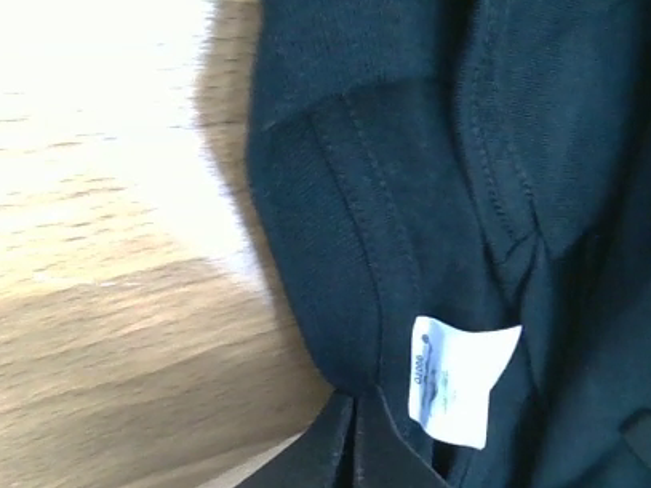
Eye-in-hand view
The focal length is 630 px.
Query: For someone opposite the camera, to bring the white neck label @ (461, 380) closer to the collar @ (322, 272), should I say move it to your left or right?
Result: right
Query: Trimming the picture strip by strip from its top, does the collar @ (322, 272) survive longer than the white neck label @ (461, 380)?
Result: no
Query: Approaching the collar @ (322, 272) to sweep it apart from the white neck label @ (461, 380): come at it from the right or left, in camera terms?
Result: right
